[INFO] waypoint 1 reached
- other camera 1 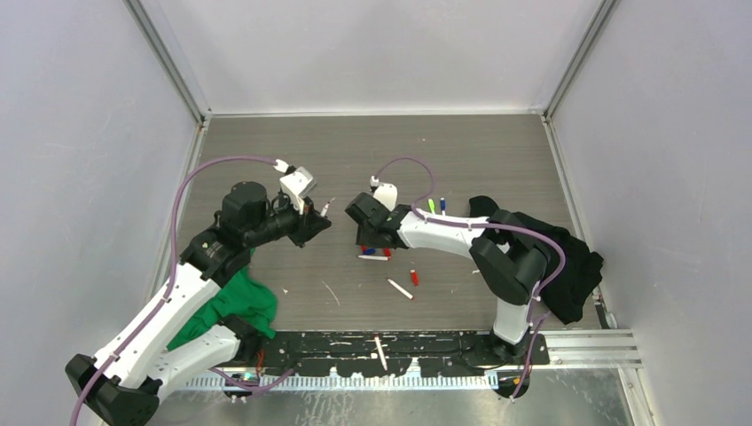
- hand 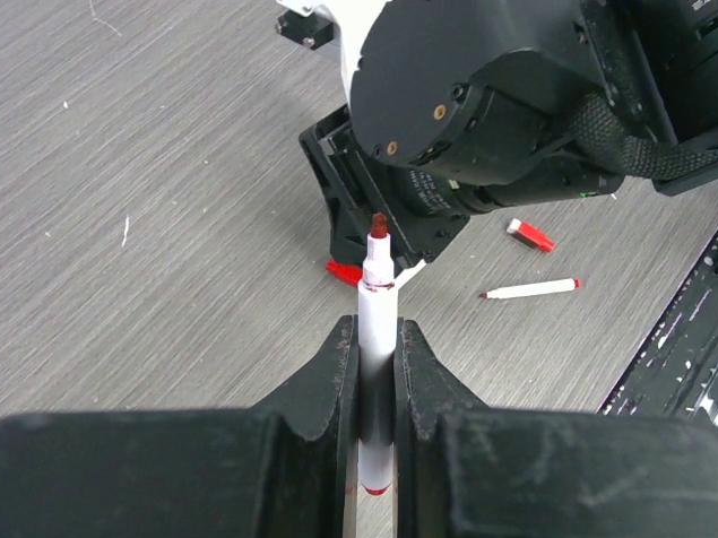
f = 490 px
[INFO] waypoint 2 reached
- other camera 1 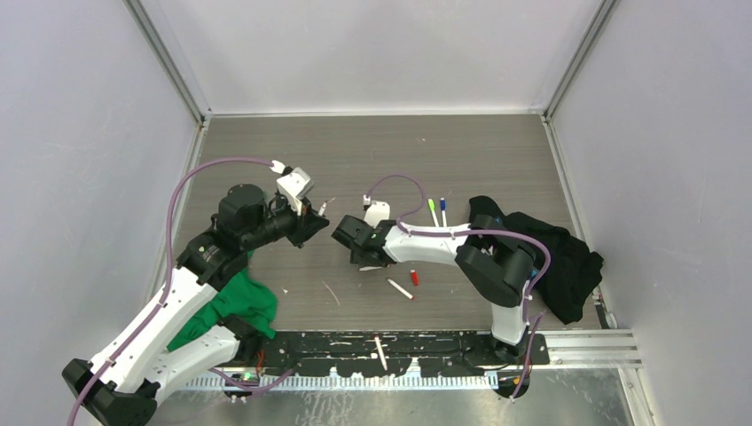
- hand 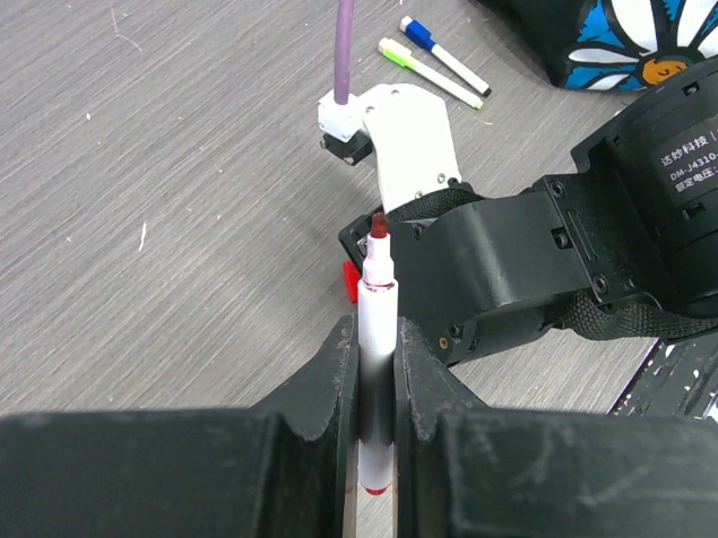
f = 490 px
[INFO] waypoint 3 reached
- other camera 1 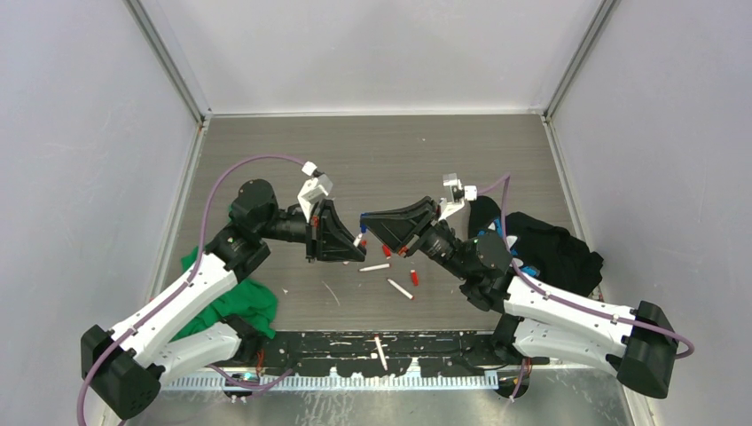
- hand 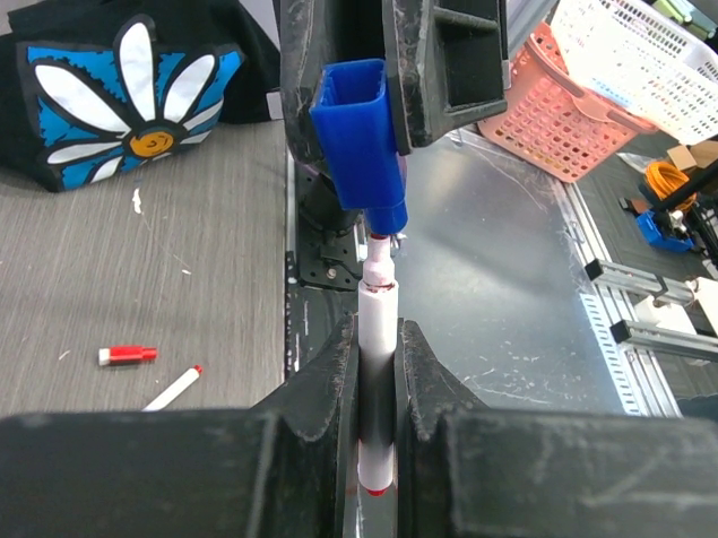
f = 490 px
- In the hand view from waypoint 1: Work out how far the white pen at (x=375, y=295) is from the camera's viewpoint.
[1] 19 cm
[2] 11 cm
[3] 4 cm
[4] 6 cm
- 2
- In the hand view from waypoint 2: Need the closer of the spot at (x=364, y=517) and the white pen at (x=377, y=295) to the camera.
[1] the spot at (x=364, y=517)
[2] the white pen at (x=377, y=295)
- 2
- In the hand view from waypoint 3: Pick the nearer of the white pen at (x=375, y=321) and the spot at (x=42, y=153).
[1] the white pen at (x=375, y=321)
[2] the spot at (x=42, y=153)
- 1
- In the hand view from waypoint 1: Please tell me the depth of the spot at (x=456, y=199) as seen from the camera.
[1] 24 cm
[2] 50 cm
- 1
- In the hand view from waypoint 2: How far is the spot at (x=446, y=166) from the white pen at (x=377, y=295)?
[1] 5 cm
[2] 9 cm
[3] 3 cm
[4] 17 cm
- 4
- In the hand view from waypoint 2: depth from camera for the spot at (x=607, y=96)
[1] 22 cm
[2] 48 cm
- 2
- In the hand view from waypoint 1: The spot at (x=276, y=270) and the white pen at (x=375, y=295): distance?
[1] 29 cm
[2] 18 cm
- 1
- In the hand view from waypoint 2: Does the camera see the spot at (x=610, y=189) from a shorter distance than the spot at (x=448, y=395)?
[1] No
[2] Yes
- 1
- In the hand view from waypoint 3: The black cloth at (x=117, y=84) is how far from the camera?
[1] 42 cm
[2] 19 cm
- 1
